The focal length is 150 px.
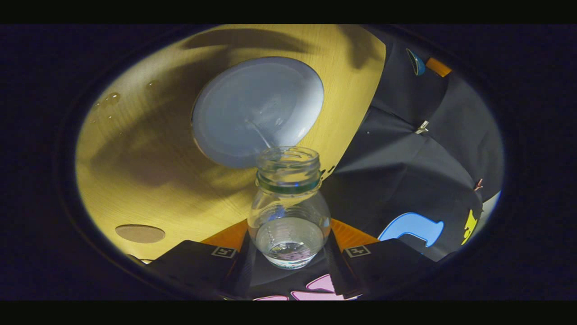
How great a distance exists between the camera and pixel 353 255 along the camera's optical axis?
0.070 metres

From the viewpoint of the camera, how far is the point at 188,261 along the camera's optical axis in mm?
57

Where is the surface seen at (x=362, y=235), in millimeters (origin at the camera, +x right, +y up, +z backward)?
(61, -53, -97)

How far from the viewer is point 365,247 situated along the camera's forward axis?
0.076 m

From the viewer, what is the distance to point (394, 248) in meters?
0.065

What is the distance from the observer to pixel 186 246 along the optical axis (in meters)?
0.071

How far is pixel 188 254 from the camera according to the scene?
2.49 inches

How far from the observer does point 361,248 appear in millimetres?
75

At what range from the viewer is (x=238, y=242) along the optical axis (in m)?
0.095

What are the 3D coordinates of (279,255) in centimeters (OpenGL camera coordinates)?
(-0.5, -6.9, -10.0)

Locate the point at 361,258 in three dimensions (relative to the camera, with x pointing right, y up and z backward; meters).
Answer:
(0.044, -0.054, -0.065)

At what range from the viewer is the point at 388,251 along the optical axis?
0.210ft
